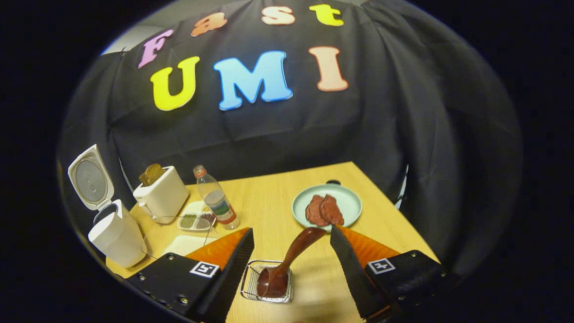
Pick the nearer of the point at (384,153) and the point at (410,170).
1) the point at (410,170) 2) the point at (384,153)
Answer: 1) the point at (410,170)
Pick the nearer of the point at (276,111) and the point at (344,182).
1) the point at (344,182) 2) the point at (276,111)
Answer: 1) the point at (344,182)
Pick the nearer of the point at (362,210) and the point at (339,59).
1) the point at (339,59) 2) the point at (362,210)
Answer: 2) the point at (362,210)
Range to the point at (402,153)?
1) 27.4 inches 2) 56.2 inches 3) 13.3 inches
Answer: 1) 27.4 inches
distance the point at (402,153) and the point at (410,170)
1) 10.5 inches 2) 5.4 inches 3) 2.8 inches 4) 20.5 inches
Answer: 2) 5.4 inches
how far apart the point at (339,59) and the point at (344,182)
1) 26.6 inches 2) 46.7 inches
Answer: 1) 26.6 inches
